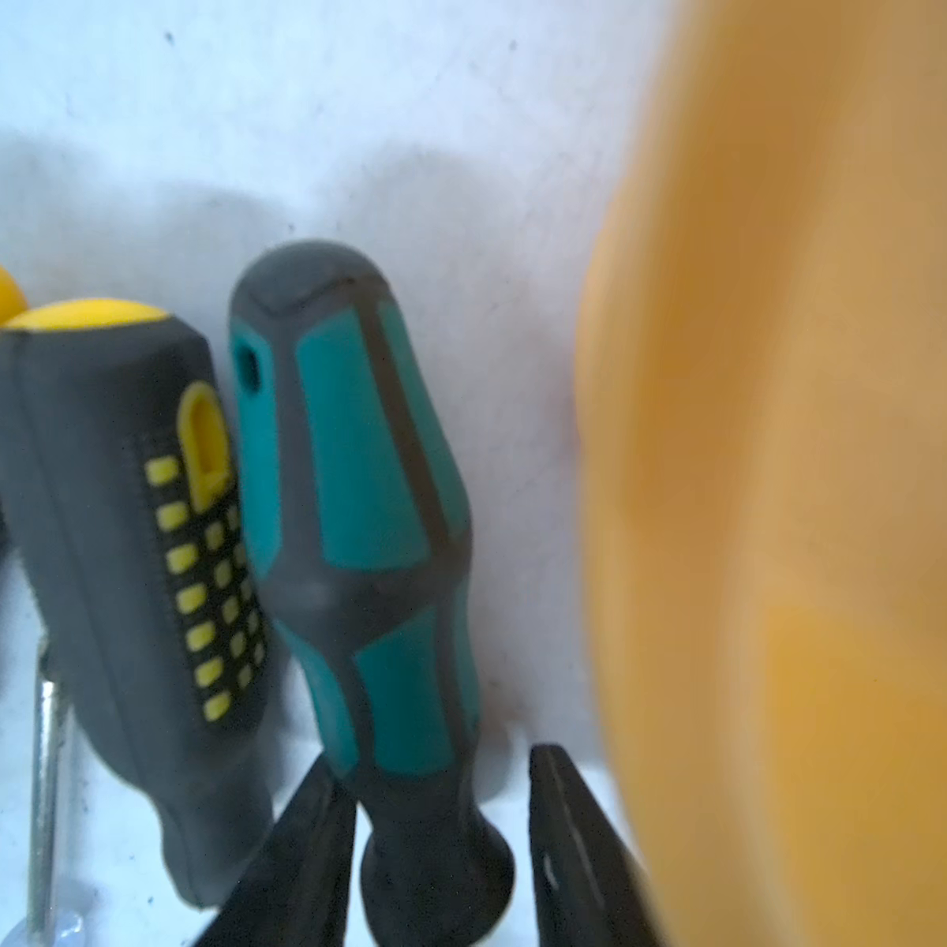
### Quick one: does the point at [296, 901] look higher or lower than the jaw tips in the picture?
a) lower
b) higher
a

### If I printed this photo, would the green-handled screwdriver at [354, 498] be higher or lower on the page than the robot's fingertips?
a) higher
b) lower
a

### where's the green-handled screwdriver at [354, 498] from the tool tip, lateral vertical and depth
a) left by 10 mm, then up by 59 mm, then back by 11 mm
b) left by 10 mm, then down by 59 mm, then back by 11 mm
a

